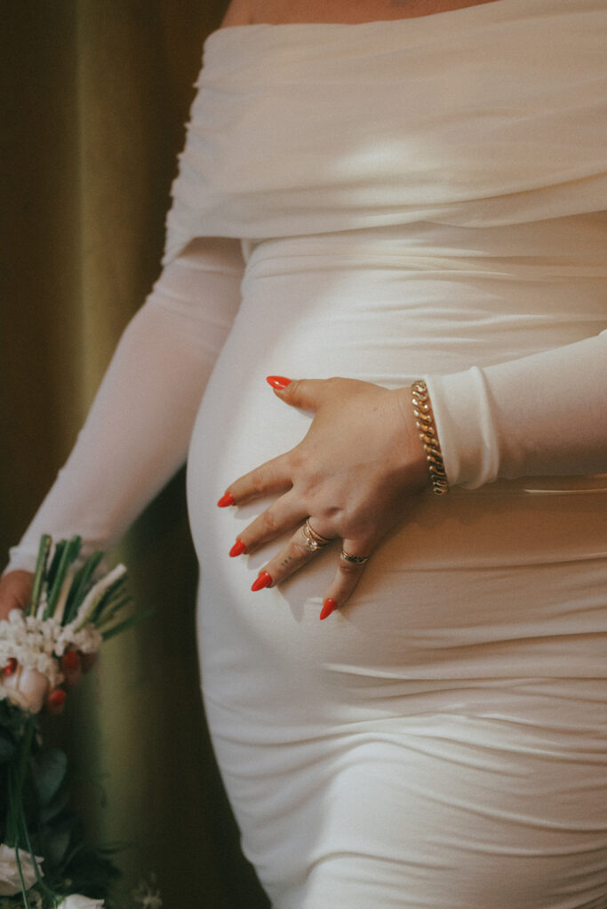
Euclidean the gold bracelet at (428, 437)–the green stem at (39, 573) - 0.309 meters
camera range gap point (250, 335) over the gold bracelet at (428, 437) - 0.118 meters
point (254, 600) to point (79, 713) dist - 0.335 meters
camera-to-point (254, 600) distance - 0.646 meters
